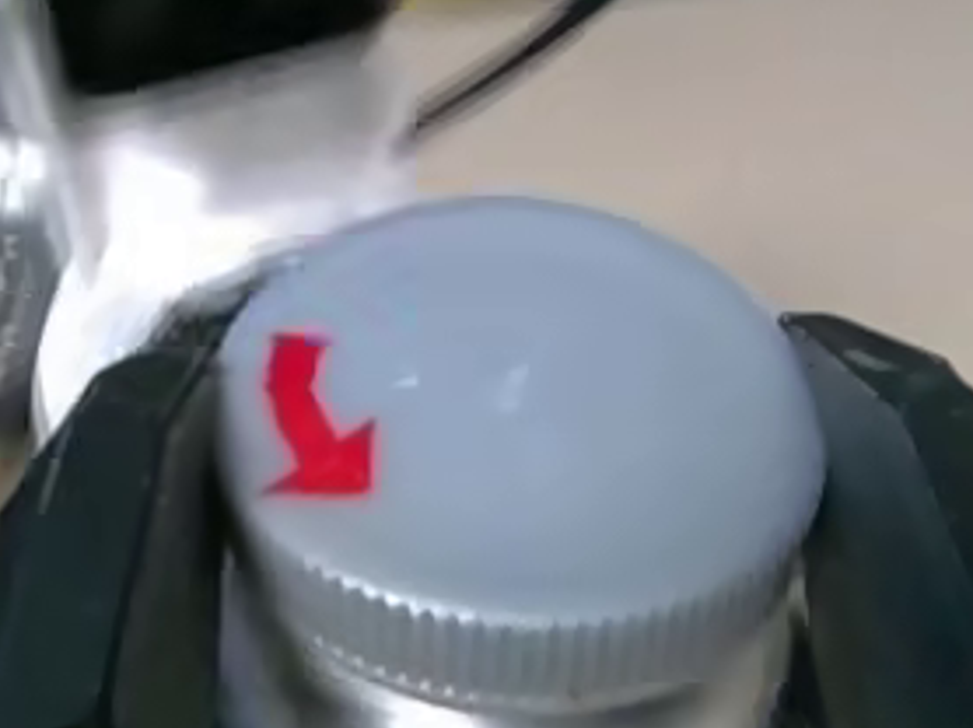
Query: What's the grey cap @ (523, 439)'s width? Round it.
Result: ~5 centimetres
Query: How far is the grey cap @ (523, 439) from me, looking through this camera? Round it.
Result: ~11 centimetres
